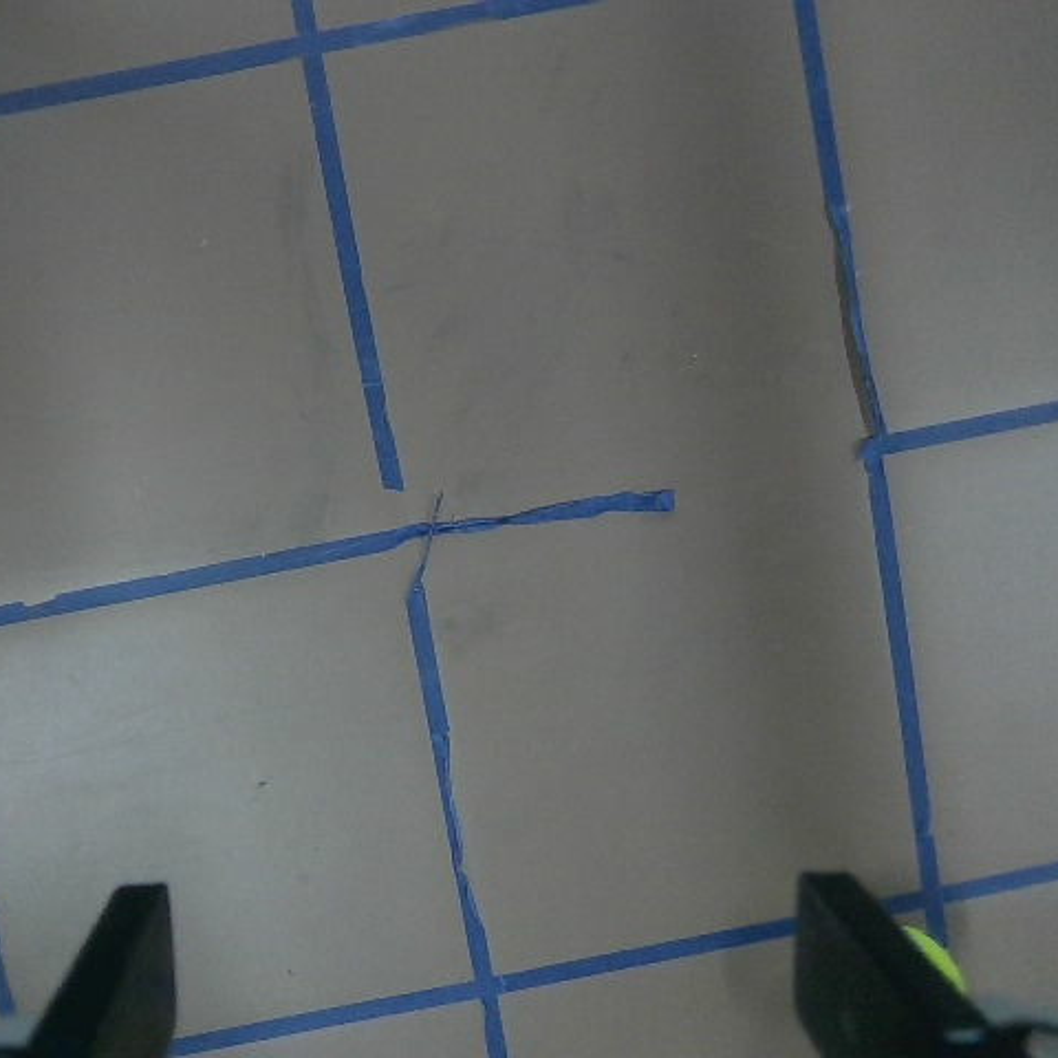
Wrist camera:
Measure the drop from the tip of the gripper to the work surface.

about 35.0 centimetres

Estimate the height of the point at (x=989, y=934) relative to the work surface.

about 0.0 centimetres

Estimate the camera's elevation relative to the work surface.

about 50.3 centimetres

